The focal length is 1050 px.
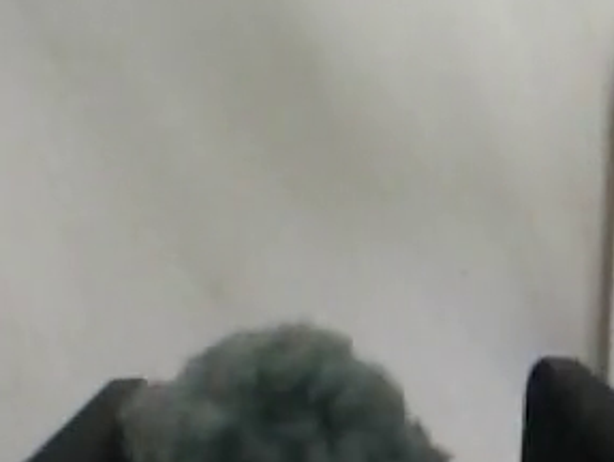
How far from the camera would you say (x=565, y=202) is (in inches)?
8.21

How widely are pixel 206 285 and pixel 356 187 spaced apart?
36 mm

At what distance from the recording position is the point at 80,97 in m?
0.200

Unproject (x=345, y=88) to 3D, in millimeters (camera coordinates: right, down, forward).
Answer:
(7, -27, 201)

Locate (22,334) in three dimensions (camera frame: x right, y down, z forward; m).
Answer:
(-0.057, 0.021, 0.212)

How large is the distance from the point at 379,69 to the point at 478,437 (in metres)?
0.080

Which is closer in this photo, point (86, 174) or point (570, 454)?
point (570, 454)

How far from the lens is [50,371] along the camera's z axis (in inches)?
8.42

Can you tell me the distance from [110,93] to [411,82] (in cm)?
5.8

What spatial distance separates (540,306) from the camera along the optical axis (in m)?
0.214

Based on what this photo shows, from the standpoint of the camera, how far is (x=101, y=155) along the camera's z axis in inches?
7.98

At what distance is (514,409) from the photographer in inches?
8.65

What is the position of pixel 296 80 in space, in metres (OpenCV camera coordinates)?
(-0.002, -0.029, 0.200)

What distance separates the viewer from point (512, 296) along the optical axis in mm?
213

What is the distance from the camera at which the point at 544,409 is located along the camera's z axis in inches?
4.17

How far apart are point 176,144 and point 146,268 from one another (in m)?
0.026

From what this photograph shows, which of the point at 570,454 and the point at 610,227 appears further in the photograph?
the point at 610,227

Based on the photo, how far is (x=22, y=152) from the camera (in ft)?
0.663

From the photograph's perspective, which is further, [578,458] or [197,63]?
[197,63]

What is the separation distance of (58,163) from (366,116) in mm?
60

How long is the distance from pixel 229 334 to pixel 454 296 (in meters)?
0.046
